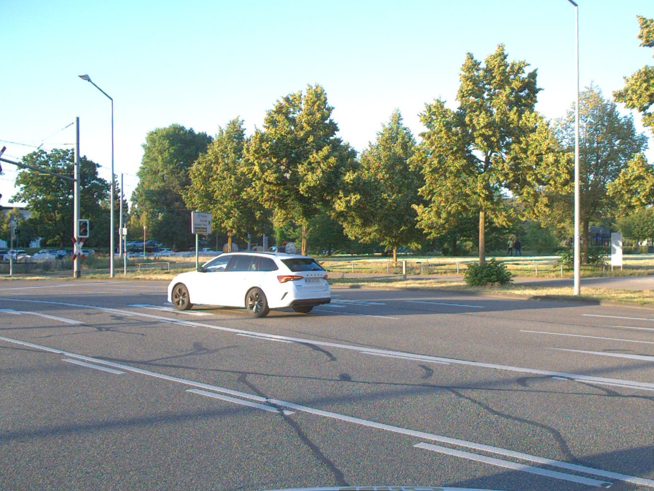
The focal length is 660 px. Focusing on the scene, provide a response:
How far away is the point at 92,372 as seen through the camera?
827 centimetres

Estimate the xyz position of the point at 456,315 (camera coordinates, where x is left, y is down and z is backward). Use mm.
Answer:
(-3191, 1641, -16188)

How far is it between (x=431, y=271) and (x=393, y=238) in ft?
11.3

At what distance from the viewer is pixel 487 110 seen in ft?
85.8

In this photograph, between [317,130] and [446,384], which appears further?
[317,130]

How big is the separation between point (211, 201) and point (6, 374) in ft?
130

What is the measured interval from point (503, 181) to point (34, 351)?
64.1ft

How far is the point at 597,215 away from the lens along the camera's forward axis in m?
31.2

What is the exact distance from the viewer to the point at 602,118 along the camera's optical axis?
1222 inches

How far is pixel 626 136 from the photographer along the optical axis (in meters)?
30.4

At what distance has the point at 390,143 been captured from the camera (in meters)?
39.5

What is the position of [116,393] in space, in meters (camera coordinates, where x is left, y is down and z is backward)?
(2.21, 1.47, -7.04)

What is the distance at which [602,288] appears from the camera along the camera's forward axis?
24653mm

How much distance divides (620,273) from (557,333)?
71.1ft

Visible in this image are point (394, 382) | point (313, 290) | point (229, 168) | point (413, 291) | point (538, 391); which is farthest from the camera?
point (229, 168)

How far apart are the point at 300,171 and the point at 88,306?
599 inches

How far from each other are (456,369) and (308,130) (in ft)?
82.0

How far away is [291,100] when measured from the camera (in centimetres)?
3435

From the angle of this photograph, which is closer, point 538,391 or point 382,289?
point 538,391

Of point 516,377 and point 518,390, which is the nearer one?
point 518,390

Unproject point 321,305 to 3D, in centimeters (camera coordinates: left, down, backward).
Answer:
(13, 128, -1478)

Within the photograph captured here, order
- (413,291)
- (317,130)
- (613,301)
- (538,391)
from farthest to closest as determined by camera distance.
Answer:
(317,130), (413,291), (613,301), (538,391)

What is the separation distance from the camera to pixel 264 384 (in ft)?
24.6
